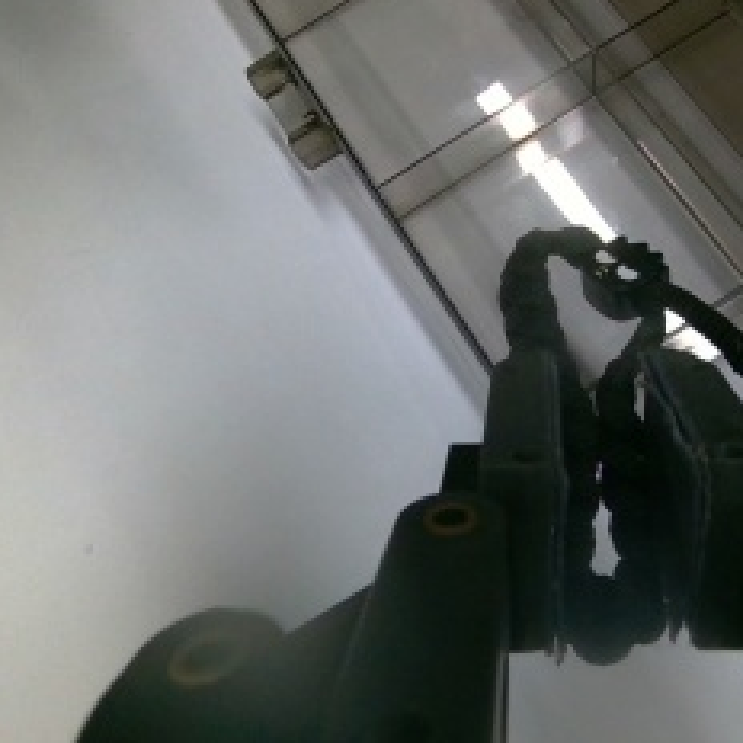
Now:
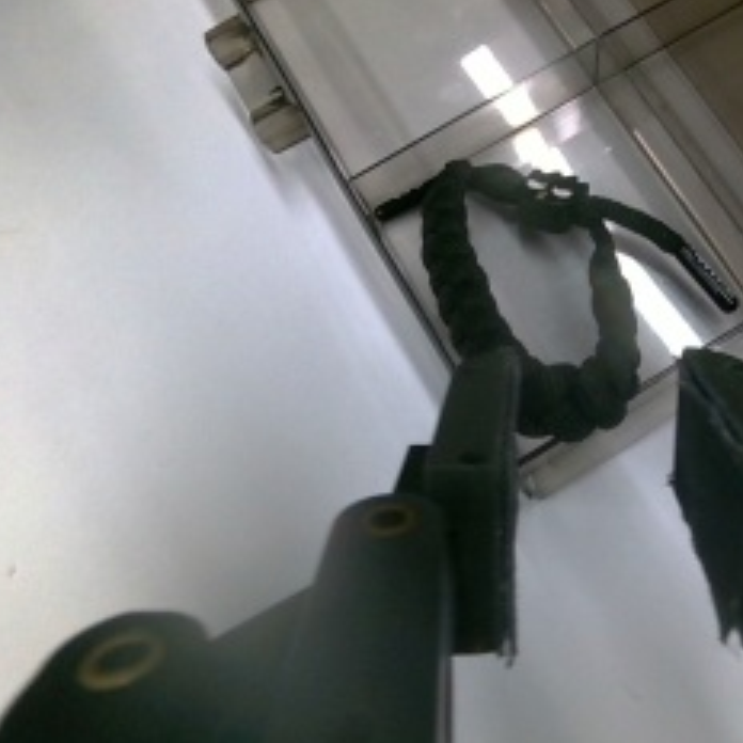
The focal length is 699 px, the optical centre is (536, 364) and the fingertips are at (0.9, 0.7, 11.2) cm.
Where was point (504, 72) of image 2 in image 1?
[510, 86]
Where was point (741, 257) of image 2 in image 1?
[738, 245]
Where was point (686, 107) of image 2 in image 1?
[682, 113]
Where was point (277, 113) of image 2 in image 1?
[311, 133]
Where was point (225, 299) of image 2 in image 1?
[269, 300]
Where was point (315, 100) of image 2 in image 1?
[344, 121]
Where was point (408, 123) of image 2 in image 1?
[426, 136]
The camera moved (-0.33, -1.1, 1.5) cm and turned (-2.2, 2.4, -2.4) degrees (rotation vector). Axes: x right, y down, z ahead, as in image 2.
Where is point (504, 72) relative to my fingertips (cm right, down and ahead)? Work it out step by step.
Match in image 1: (510, 86)
Lens distortion: small, but the point shifts too little to triangulate reliably
Estimated depth ≈ 17.7 cm
Right of the camera = (x − centre x) × depth ÷ focal length = (504 − 536) × 17.7 ÷ 699 = -0.8 cm
Down from the camera = (y − centre y) × depth ÷ focal length = (72 − 364) × 17.7 ÷ 699 = -7.4 cm
Offset = (right, down, depth) − fingertips = (-0.8, -7.4, 17.7) − (0.9, 0.7, 11.2) = (-1.7, -8.1, 6.5) cm
Between the fingers? no
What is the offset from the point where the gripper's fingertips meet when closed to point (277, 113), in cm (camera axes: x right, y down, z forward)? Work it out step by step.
Match in image 1: (311, 133)
Lens distortion: small
Without the rotation = (311, 133) rotated by (2.2, -2.4, 2.4) degrees = (286, 89)
Parallax in y = 89 − 113 = -24 px
Pixels from centre = 89 − 364 = -275 px
Depth = (focal length × move down − pixels from centre × move ahead) ÷ parallax = (699 × (-1.1) − (-275) × 1.5) ÷ (-24) = (-768.9 − (-412.5)) ÷ (-24) = -356.4 ÷ (-24) = 14.8 cm
Right of the camera = (x − centre x) × depth ÷ focal length = (277 − 536) × 14.8 ÷ 699 = -5.5 cm
Down from the camera = (y − centre y) × depth ÷ focal length = (113 − 364) × 14.8 ÷ 699 = -5.3 cm
Offset = (right, down, depth) − fingertips = (-5.5, -5.3, 14.8) − (0.9, 0.7, 11.2) = (-6.4, -6.0, 3.6) cm
Between the fingers? no
